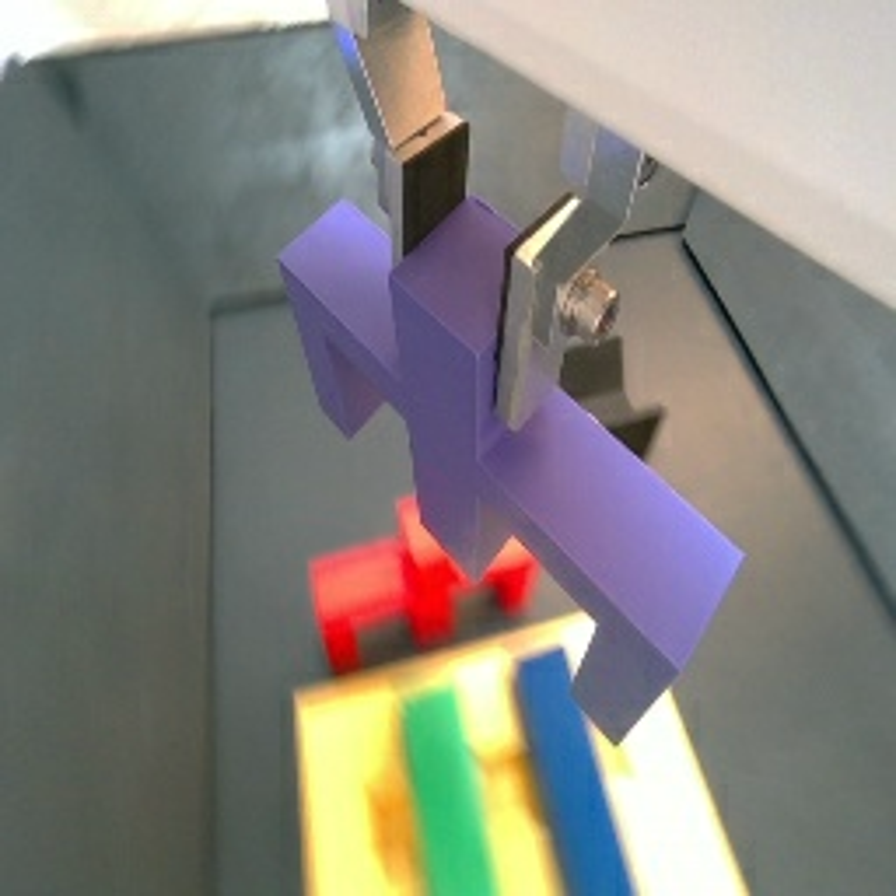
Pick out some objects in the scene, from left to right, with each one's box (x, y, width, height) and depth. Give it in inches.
1. yellow wooden board: [294, 616, 452, 280], 12.6 in
2. red plastic block: [308, 539, 98, 133], 14.4 in
3. red plastic block: [396, 497, 143, 147], 14.2 in
4. green block: [402, 690, 95, 206], 12.0 in
5. blue block: [514, 648, 120, 248], 11.7 in

